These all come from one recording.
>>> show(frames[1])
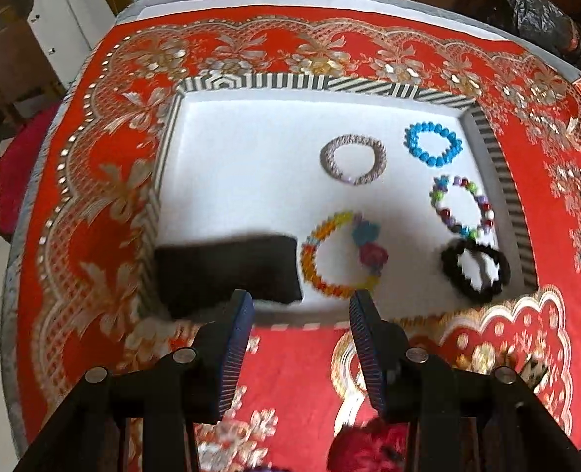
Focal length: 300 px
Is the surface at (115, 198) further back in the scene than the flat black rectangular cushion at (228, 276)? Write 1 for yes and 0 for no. 1
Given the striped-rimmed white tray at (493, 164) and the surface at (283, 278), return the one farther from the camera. the striped-rimmed white tray at (493, 164)
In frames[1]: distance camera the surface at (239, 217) approximately 0.25m
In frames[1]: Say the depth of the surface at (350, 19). approximately 0.38m
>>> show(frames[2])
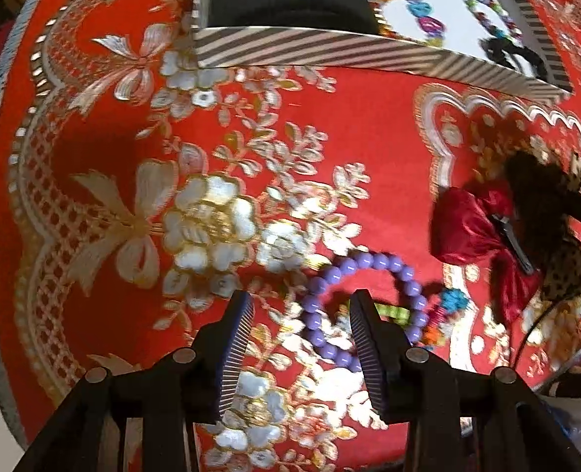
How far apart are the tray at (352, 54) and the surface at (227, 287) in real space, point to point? approximately 0.15m
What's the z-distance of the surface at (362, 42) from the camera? approximately 0.14m
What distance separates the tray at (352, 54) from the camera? approximately 0.15m
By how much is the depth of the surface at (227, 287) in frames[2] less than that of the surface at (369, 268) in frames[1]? 0.09m
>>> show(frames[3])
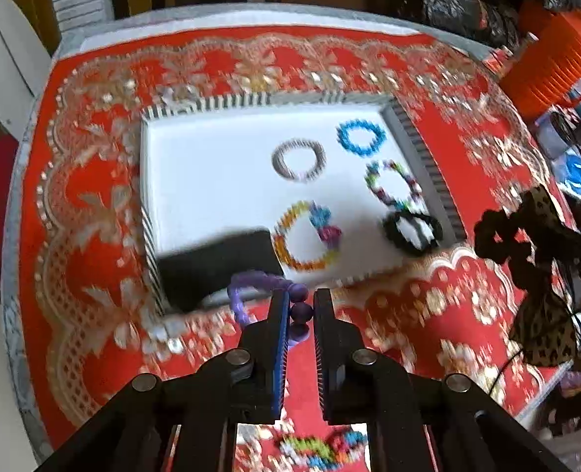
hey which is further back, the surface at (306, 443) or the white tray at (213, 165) the white tray at (213, 165)
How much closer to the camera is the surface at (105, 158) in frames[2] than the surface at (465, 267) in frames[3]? 0.19m
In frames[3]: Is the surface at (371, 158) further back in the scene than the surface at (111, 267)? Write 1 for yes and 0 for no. 1
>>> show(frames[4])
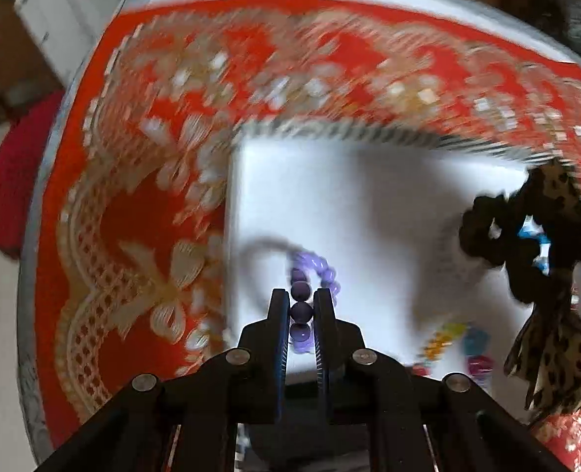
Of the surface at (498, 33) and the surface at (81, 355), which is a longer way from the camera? the surface at (498, 33)
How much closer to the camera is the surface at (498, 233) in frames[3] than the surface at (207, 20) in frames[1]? 0.18m
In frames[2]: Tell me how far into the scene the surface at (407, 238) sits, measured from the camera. approximately 0.17m
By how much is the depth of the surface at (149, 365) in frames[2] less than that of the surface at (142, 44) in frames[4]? 0.10m
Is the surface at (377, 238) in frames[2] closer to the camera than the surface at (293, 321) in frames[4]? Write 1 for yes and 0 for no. 0
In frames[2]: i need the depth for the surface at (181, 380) approximately 0.07m
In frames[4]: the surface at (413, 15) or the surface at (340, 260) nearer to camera the surface at (340, 260)
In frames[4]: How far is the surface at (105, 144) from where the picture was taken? approximately 0.21m
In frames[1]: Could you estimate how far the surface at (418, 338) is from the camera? approximately 0.23m
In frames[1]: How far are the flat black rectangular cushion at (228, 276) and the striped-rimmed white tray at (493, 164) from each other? approximately 0.29m
